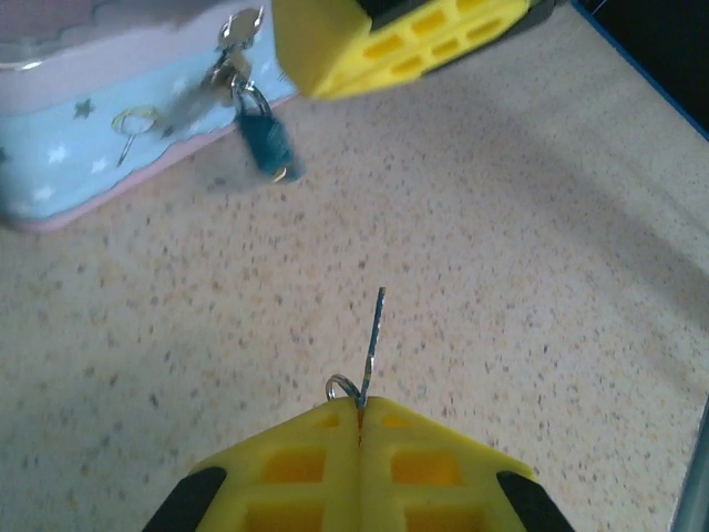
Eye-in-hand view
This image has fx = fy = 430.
distance from the tin at (67, 89) to point (546, 376) = 0.230 metres.
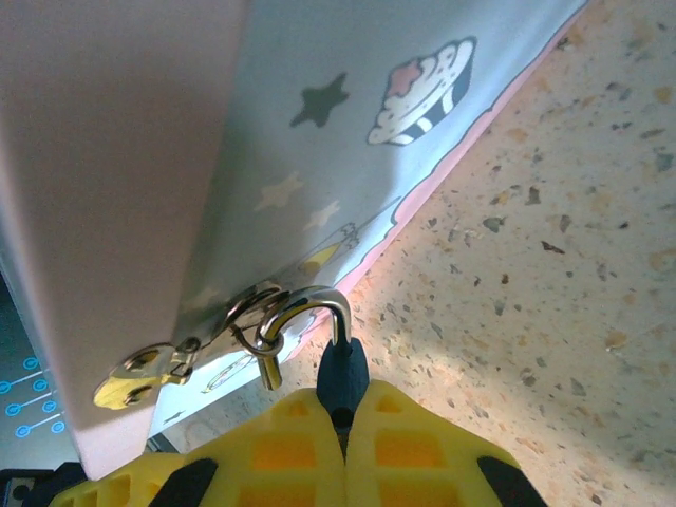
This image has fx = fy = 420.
distance from the padlock at (342, 377) to point (626, 452) = 0.056 metres.
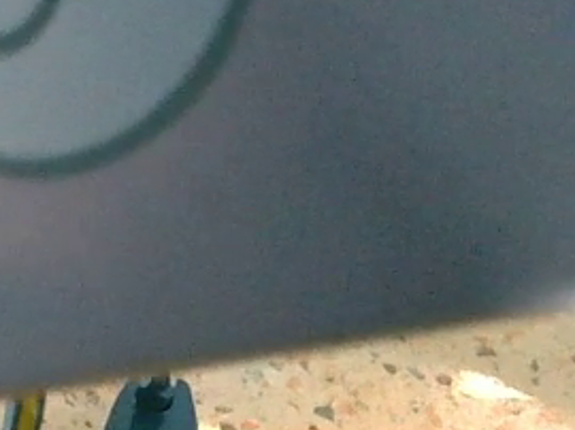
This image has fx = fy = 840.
distance from point (488, 356) to point (331, 373) = 0.022 metres.
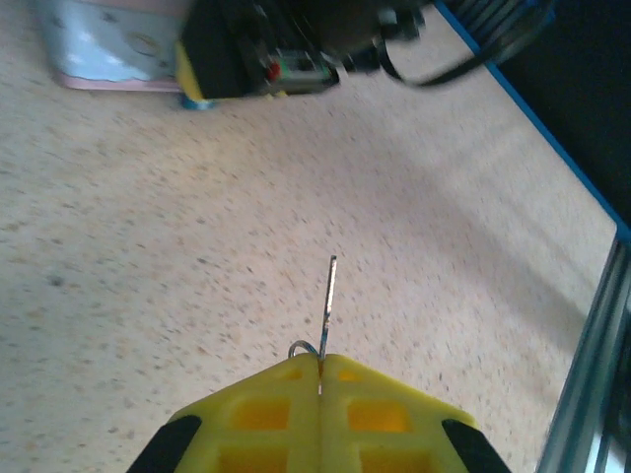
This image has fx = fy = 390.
distance from point (552, 416) to the tin at (113, 44) = 0.420 metres.
